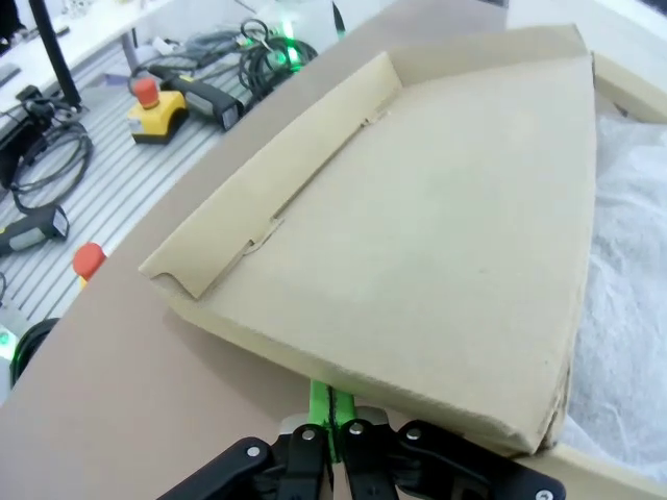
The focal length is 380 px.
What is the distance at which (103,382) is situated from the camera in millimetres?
226

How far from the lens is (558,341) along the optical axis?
10.0 centimetres

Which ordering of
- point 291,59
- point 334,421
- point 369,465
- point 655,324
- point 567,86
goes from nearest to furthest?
1. point 369,465
2. point 334,421
3. point 655,324
4. point 567,86
5. point 291,59

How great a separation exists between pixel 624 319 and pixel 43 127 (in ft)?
3.291

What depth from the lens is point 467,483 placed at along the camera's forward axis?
0.253ft

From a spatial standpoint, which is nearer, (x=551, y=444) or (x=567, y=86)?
(x=551, y=444)

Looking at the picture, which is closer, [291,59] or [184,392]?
[184,392]

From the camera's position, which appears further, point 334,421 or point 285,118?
point 285,118

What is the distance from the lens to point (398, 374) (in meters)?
0.117

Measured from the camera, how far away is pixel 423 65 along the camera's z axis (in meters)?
0.334

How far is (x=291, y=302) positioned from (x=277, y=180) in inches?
3.94

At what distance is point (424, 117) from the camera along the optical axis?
25.8 centimetres

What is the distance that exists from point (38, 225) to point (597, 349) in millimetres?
646

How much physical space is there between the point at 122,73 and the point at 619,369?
3.432ft

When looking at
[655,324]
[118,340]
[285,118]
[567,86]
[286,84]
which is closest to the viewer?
[655,324]

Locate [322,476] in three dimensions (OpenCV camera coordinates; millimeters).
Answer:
(-2, 52, 81)

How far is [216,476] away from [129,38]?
111.0cm

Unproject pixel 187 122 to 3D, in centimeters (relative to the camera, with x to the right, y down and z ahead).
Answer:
(-25.9, -25.0, 61.0)

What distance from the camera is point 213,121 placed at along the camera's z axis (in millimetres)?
594

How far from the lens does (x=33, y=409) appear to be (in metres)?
0.210

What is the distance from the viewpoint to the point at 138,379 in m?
0.228

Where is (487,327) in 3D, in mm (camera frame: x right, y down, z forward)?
(51, 21, 116)

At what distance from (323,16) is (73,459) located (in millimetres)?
762
